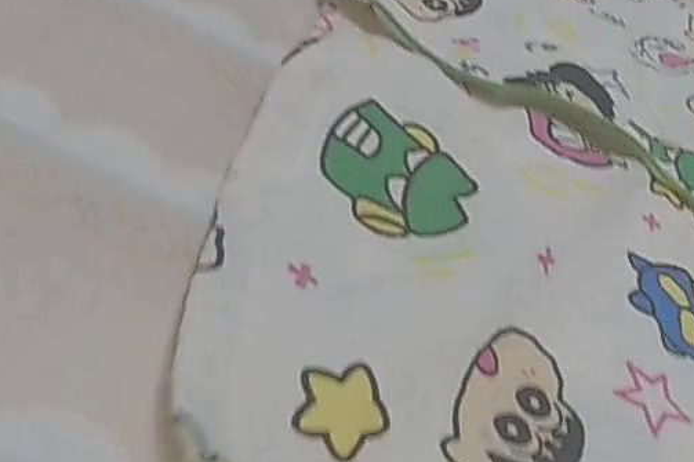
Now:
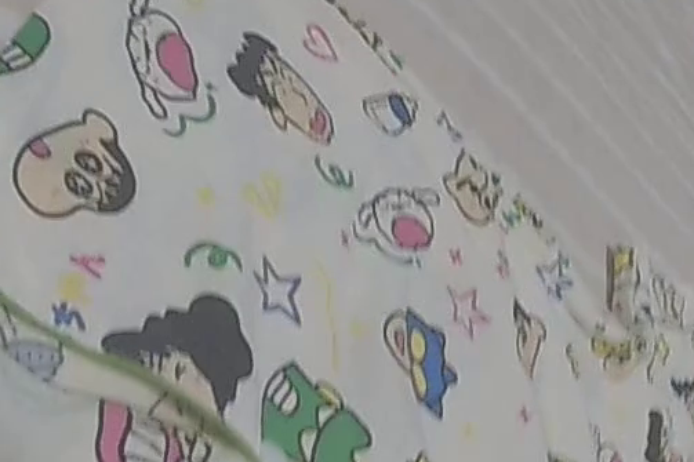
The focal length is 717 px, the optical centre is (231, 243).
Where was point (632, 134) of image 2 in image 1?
out of view
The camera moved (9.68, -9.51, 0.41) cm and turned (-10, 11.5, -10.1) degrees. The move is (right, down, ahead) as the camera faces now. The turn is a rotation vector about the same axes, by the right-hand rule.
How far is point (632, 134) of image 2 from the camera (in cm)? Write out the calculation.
In image 1: out of view, so can't triangulate
Depth by eye ≈ 58.8 cm
